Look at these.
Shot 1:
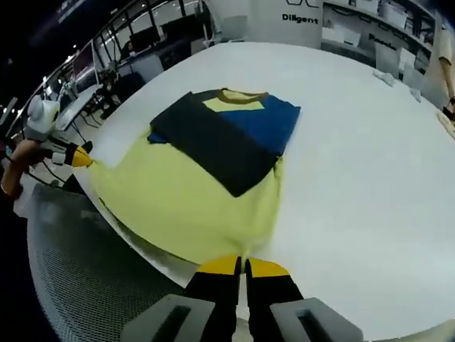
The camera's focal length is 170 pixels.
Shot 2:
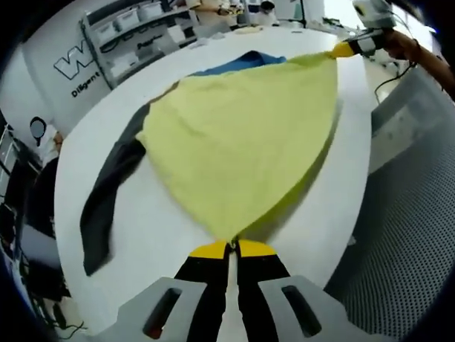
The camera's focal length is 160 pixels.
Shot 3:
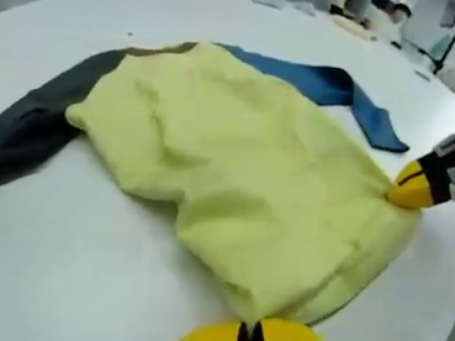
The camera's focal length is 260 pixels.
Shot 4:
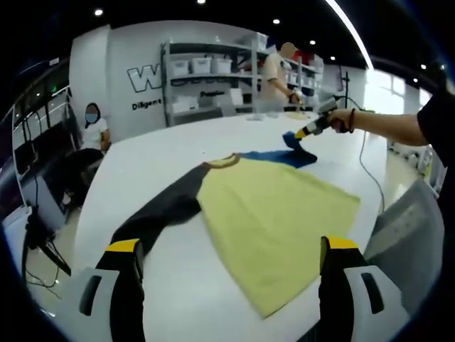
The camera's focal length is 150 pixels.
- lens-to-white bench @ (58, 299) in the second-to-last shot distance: 122 millimetres
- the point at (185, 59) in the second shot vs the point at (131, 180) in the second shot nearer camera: the point at (131, 180) in the second shot
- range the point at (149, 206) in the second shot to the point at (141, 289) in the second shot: 114 millimetres
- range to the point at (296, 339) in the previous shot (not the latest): 80 millimetres
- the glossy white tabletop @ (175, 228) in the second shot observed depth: 171 millimetres
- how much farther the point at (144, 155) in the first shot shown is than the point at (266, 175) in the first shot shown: 82 millimetres
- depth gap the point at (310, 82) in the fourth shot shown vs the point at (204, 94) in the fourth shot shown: 661 millimetres
